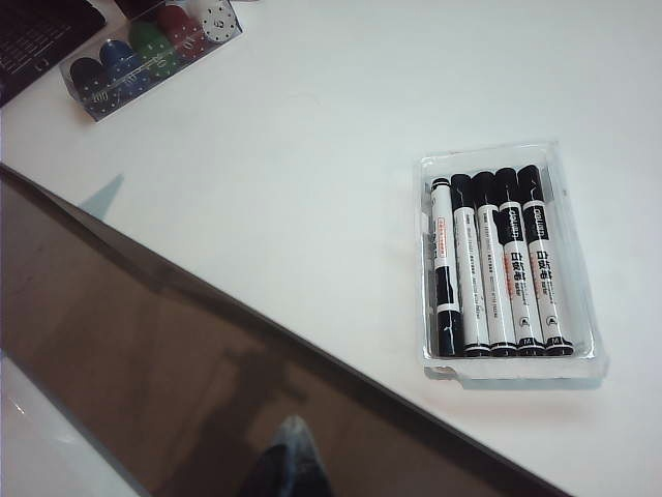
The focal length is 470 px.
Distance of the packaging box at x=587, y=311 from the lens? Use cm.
~30 centimetres
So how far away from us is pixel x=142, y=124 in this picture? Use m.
~0.52 metres
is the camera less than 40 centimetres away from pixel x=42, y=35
no
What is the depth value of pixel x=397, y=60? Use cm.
~47 centimetres
